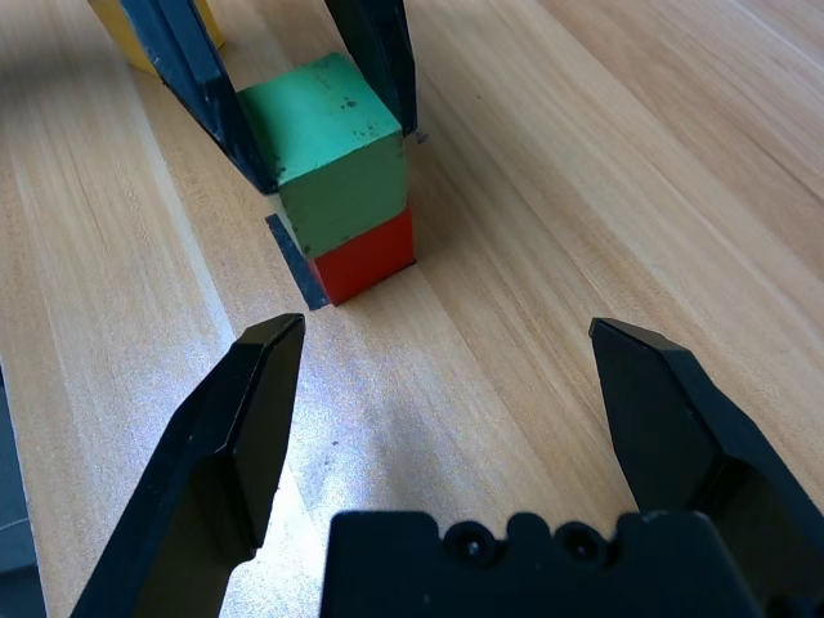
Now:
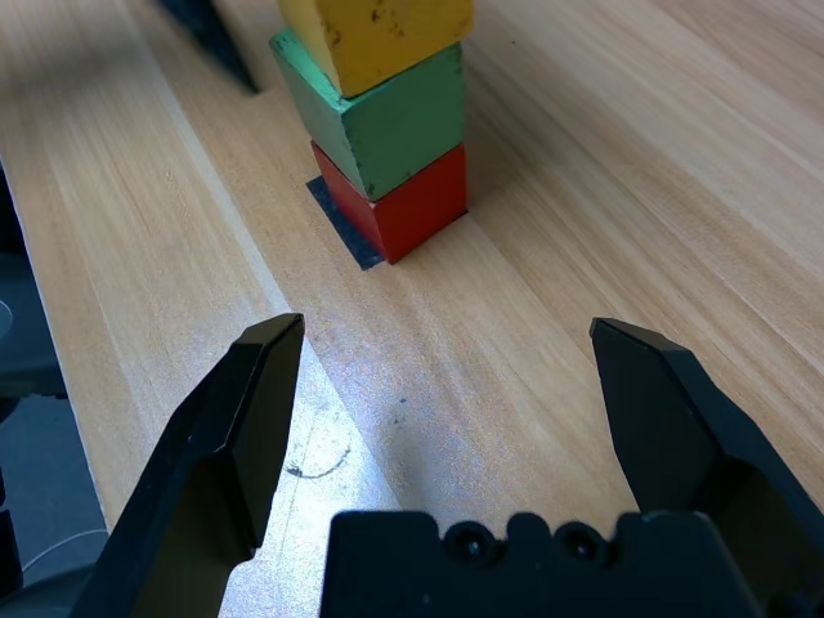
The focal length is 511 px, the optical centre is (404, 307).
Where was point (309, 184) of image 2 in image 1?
[268, 219]
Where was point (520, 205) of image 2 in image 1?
[466, 260]
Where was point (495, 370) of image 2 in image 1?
[423, 420]
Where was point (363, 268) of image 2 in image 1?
[311, 308]
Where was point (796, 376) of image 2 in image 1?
hidden
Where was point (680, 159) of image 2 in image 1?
[618, 229]
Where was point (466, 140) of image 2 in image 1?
[423, 190]
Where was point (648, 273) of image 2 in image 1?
[575, 338]
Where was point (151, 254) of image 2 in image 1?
[106, 274]
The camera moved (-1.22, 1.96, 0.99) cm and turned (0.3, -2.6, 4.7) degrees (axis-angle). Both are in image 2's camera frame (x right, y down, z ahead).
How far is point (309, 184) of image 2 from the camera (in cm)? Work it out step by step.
In image 1: (268, 219)
Lens distortion: small
Corrected for the turn = (268, 219) rotated by (-0.3, 2.6, -4.7) degrees = (286, 233)
Disparity in y = 233 − 184 = 49 px
Pixels from centre = 233 − 307 = -74 px
Depth = (focal length × move down − pixels from centre × move ahead) ÷ disparity = (511 × 1.96 − (-74) × 0.99) ÷ 49 = (1001.56 − (-73.26)) ÷ 49 = 1074.82 ÷ 49 = 21.9 cm
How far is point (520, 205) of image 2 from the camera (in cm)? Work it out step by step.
In image 1: (466, 260)
Lens distortion: small
Corrected for the turn = (466, 260) rotated by (-0.3, 2.6, -4.7) degrees = (486, 256)
Disparity in y = 256 − 205 = 51 px
Pixels from centre = 256 − 307 = -51 px
Depth = (focal length × move down − pixels from centre × move ahead) ÷ disparity = (511 × 1.96 − (-51) × 0.99) ÷ 51 = (1001.56 − (-50.49)) ÷ 51 = 1052.05 ÷ 51 = 20.6 cm
